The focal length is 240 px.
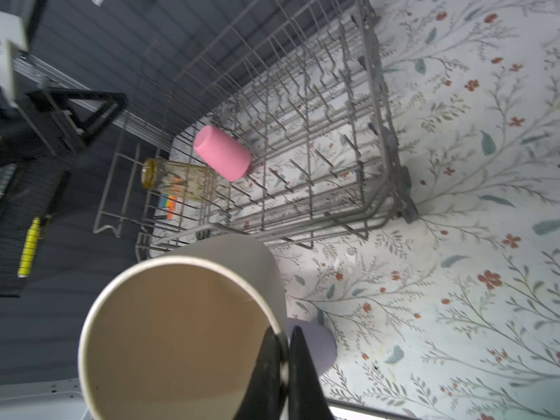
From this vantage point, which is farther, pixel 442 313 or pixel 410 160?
pixel 410 160

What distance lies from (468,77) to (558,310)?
0.289 meters

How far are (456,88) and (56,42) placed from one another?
96.9cm

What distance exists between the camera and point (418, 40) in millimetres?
395

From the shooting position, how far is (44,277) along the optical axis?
2.121 feet

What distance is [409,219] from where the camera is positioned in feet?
0.992

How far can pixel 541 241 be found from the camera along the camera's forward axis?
24.0 cm

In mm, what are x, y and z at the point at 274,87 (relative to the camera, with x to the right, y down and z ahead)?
(-13, -306, 620)

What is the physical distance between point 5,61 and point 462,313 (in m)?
0.568

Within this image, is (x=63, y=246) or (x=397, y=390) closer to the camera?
(x=397, y=390)

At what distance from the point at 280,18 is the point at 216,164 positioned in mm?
404

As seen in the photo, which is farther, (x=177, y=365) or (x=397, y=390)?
(x=397, y=390)

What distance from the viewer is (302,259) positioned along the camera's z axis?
41.8cm

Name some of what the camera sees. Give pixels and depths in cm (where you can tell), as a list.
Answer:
- yellowish patterned glass [179, 179]
- beige cup [179, 327]: 13.0 cm

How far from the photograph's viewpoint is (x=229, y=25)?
599 mm

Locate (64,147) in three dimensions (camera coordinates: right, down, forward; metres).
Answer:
(-0.262, -0.072, 0.292)

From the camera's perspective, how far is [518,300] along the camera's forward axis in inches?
9.43

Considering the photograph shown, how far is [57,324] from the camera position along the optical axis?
65.1 cm
